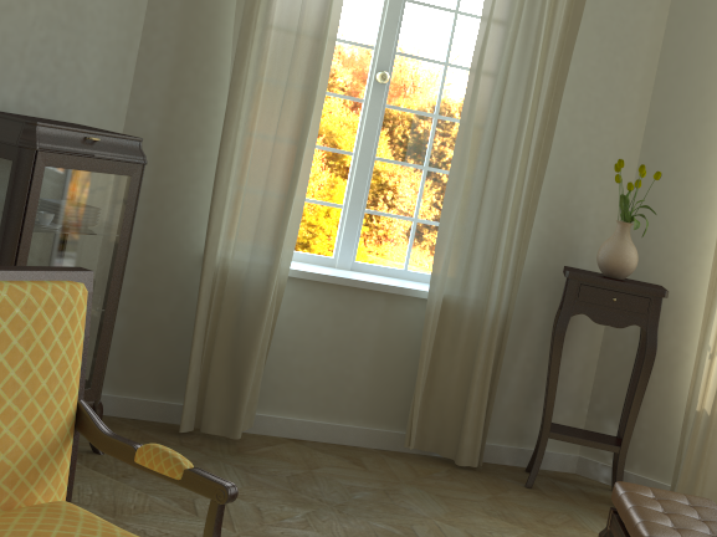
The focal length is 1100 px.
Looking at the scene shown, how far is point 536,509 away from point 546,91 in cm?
207

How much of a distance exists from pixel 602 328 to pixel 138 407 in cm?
247

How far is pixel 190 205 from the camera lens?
5485mm

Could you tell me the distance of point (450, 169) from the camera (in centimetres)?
552

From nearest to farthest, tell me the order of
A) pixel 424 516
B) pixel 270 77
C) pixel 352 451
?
pixel 424 516 < pixel 270 77 < pixel 352 451

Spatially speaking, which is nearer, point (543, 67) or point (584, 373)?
point (543, 67)

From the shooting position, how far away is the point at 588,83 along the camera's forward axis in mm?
5781

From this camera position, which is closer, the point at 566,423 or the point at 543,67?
the point at 543,67

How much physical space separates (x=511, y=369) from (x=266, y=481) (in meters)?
1.60

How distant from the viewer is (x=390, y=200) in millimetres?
5998

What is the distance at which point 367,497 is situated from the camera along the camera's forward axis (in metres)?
5.01

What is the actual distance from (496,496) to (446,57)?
232cm

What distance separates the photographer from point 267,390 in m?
5.69

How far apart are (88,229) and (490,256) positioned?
6.73 ft

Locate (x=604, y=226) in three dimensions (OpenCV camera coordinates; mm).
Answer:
(1337, -224, 5917)

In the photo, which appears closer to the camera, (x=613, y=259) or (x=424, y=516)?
(x=424, y=516)

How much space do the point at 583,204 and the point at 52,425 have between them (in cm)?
373

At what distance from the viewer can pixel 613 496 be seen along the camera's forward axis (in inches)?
151

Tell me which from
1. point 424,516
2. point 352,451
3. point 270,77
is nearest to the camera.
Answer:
point 424,516

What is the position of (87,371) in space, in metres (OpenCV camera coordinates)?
(-1.14, 0.43, 4.79)

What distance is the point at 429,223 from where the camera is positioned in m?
6.05

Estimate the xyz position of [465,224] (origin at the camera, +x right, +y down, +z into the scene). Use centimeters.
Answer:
(55, -23, 564)

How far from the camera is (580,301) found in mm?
5518
